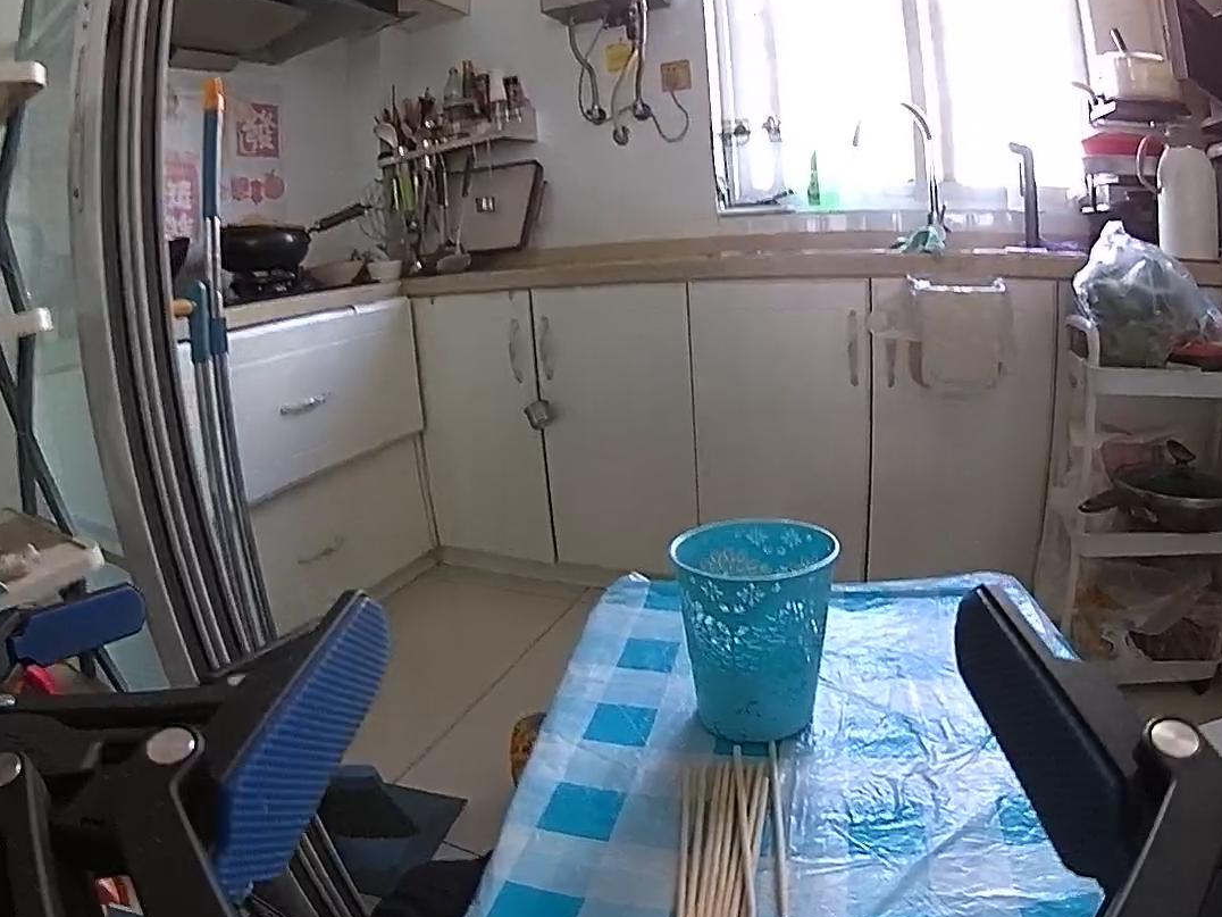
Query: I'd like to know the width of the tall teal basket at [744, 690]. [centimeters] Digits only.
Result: 10.9
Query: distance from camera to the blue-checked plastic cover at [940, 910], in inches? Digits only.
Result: 12.7
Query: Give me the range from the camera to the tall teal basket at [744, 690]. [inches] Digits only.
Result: 19.9
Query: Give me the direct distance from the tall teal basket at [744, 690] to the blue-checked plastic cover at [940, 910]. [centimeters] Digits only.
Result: 23.2
